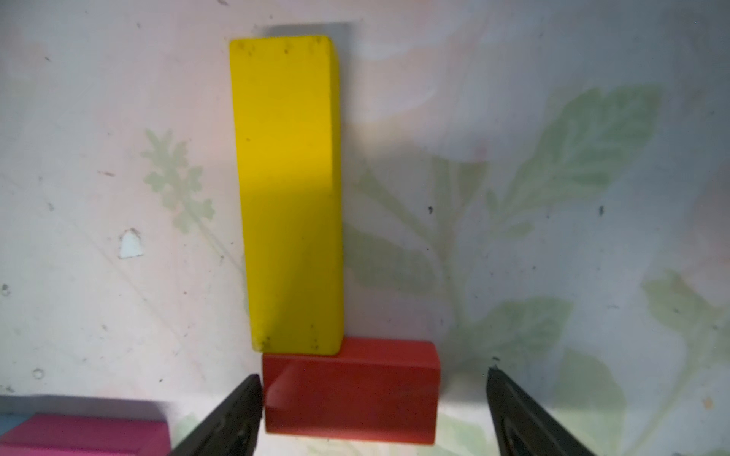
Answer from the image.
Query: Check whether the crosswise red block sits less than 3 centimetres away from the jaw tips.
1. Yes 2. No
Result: 1
